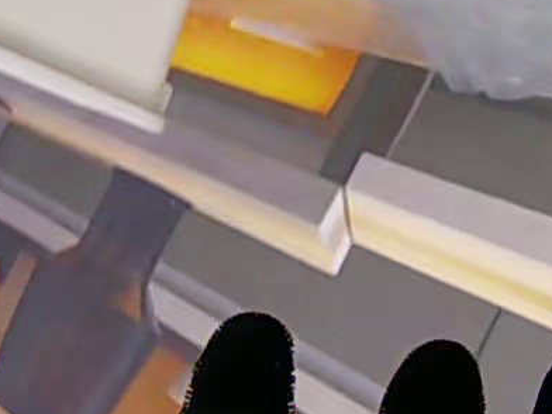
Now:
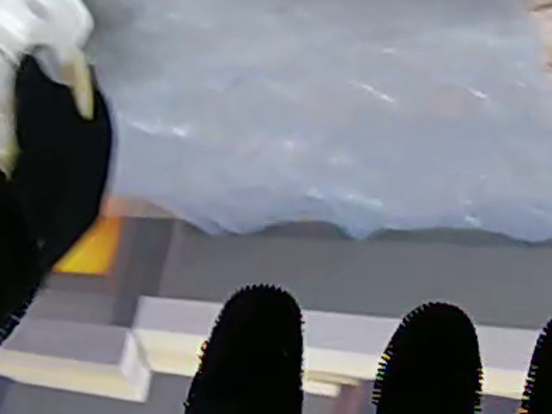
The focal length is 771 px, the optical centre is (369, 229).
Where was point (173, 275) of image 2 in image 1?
[408, 135]
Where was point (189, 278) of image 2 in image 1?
[422, 143]
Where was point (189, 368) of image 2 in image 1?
[402, 253]
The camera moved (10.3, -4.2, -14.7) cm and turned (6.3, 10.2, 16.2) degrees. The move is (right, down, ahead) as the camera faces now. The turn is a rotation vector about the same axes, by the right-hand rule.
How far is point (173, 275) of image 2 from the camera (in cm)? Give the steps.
Same point in image 1: (408, 135)
Lens distortion: small
Corrected for the turn = (408, 135) rotated by (-6.3, -10.2, -16.2) degrees = (256, 231)
Shift in x = 256 - 173 = 83 px
Pixels from centre = 256 - 369 = -113 px
Depth = (focal length · move right - pixels from centre · move ahead) / shift = (771 · 10.3 - (-113) · (-14.7)) / 83 = (7941.3 - 1661.1) / 83 = 6280.2 / 83 = 75.7 cm
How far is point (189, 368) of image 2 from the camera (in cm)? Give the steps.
Same point in image 1: (402, 253)
Lens distortion: small
Corrected for the turn = (402, 253) rotated by (-6.3, -10.2, -16.2) degrees = (283, 347)
Shift in x = 283 - 189 = 94 px
Pixels from centre = 283 - 369 = -86 px
Depth = (focal length · move right - pixels from centre · move ahead) / shift = (771 · 10.3 - (-86) · (-14.7)) / 94 = (7941.3 - 1264.2) / 94 = 6677.1 / 94 = 71.0 cm
